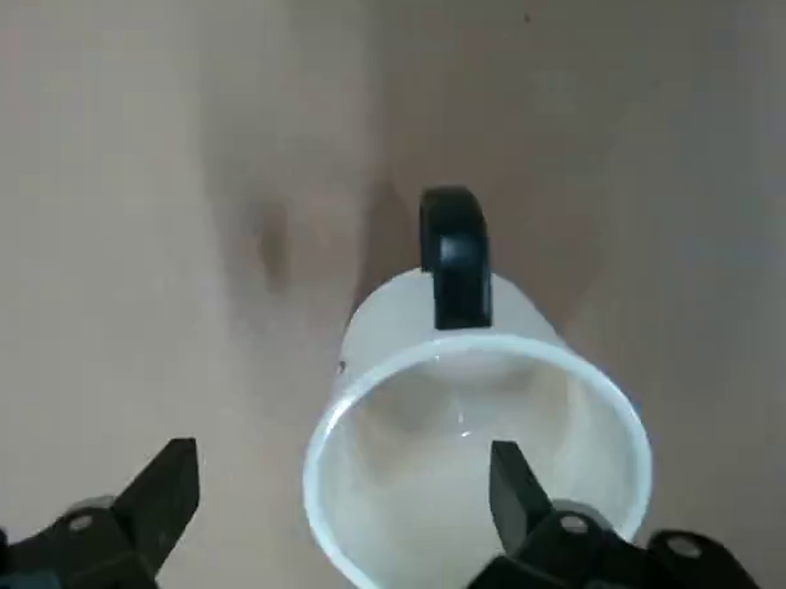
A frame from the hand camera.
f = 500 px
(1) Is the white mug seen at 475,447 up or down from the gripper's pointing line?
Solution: Down
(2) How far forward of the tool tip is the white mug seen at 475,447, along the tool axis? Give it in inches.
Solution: 2.2 in
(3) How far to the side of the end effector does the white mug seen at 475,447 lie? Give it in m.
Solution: Right: 0.051 m
